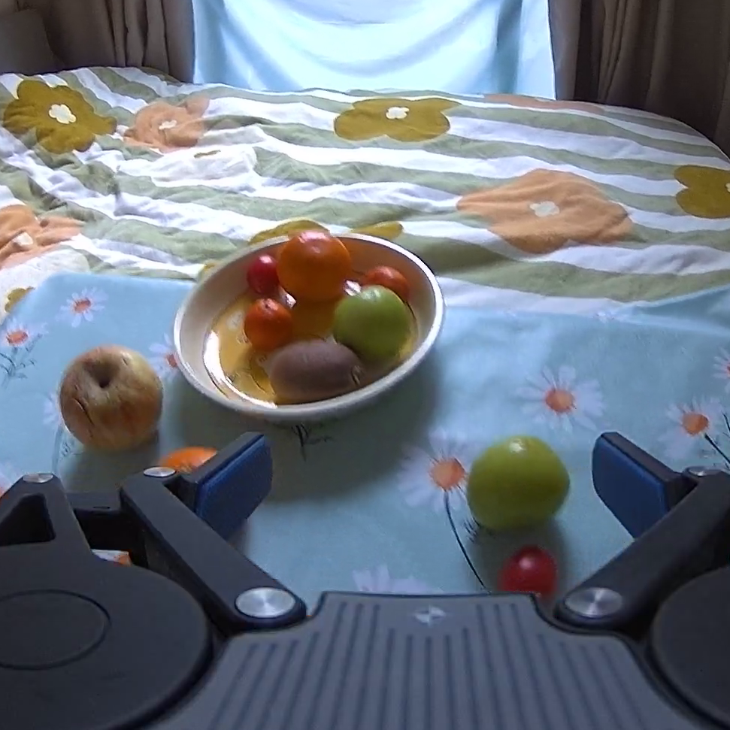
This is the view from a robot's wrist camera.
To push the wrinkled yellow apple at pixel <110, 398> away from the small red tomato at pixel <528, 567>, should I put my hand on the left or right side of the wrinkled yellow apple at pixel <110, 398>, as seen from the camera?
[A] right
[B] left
A
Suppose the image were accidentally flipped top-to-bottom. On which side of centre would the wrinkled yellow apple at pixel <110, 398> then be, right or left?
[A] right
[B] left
B
